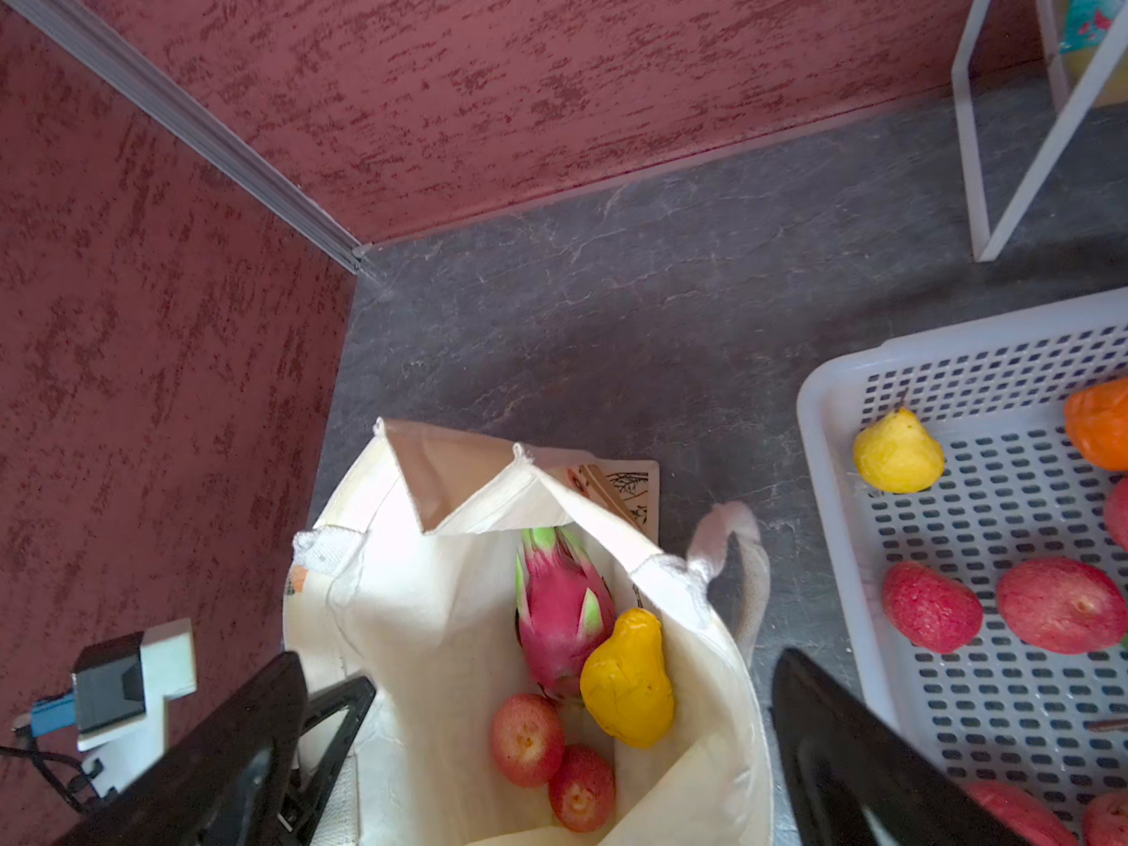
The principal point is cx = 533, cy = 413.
Question: Please provide the camera-relative position of the yellow pear as an (x, y, z) triple in centimetres, using the convention x right, y down, z forward.
Answer: 7.0, 18.2, 34.0

